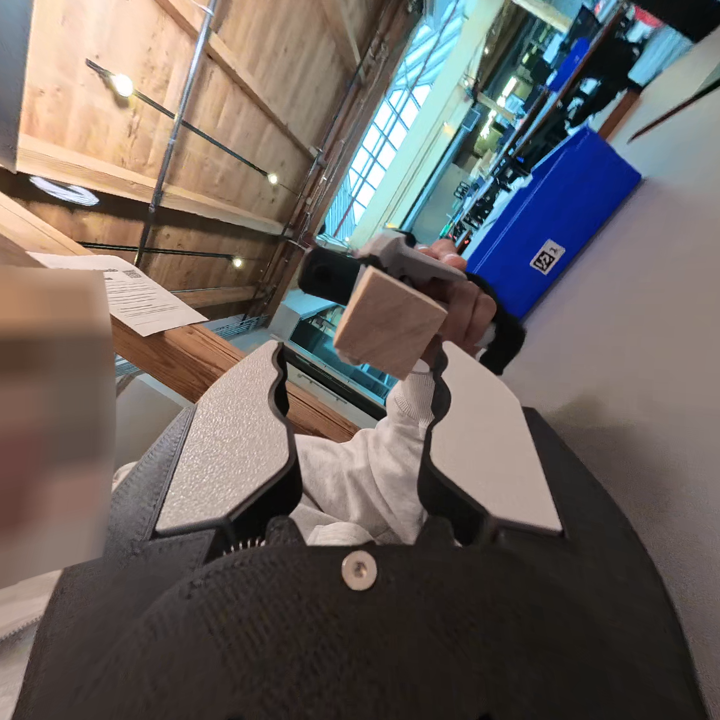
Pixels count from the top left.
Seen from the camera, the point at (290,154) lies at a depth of 4.39 m.
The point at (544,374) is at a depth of 0.33 m.
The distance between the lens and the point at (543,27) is 4.90 m.
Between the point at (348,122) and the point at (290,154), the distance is 1.14 m.
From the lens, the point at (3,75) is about 1.01 m away.
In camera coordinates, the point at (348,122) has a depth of 4.71 m.
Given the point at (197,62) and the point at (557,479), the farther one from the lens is the point at (197,62).
